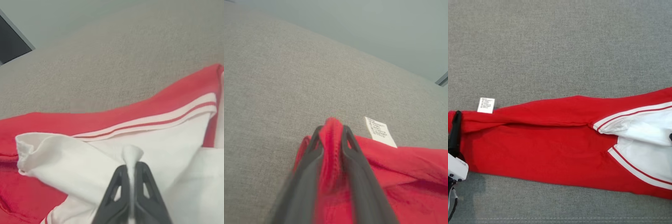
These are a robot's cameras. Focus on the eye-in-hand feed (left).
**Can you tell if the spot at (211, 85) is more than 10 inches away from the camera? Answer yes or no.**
No.

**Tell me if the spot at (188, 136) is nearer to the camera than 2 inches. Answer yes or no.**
No.

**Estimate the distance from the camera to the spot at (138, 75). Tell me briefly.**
9.3 inches.

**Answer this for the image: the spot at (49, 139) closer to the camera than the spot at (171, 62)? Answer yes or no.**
Yes.

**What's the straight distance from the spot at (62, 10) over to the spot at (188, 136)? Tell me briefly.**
Around 31.6 inches.

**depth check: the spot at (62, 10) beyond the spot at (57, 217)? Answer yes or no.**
Yes.

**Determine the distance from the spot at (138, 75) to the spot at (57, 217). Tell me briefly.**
Just about 6.0 inches.

